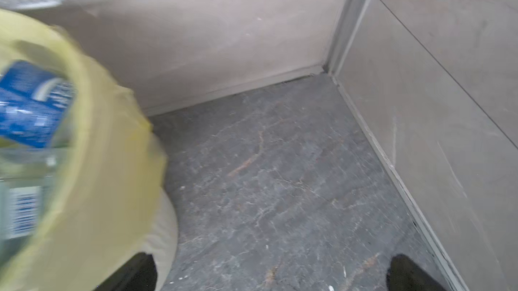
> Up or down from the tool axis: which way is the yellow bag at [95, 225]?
down
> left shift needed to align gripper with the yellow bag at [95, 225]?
yes
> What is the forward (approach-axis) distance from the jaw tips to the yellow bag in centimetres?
4.0 centimeters
